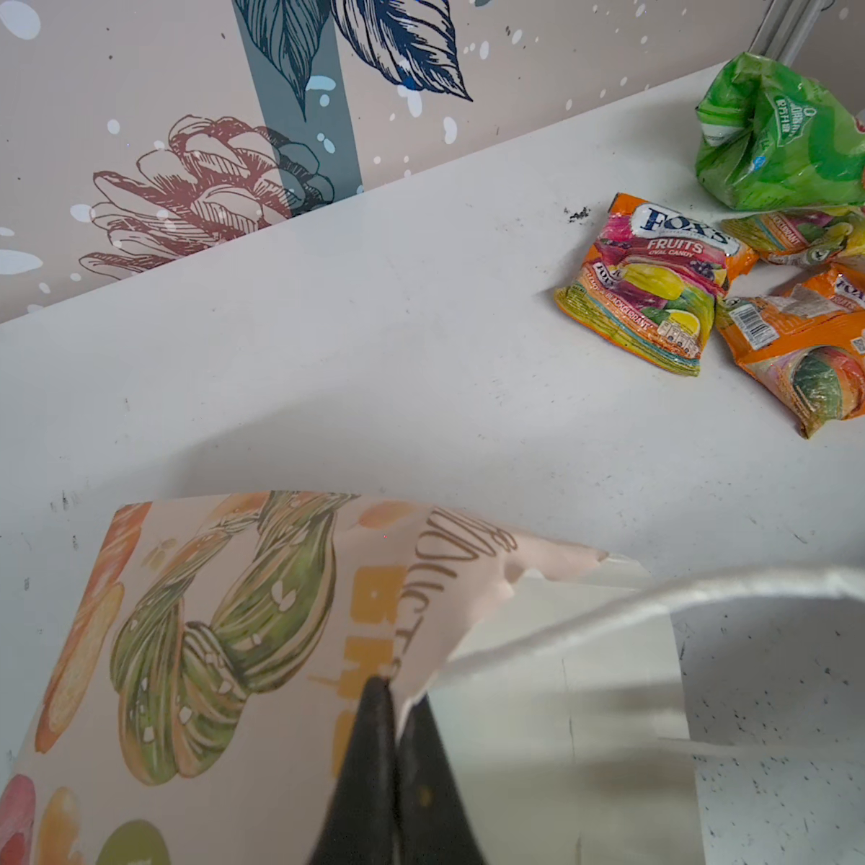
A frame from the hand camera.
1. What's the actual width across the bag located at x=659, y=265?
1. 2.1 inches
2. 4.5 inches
2
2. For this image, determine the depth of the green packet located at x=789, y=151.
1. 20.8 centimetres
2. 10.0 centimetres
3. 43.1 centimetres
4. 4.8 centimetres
3
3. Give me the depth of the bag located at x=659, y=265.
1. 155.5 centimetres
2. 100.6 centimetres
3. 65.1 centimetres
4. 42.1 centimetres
4
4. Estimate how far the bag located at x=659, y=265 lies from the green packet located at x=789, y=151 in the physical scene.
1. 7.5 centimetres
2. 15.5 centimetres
2
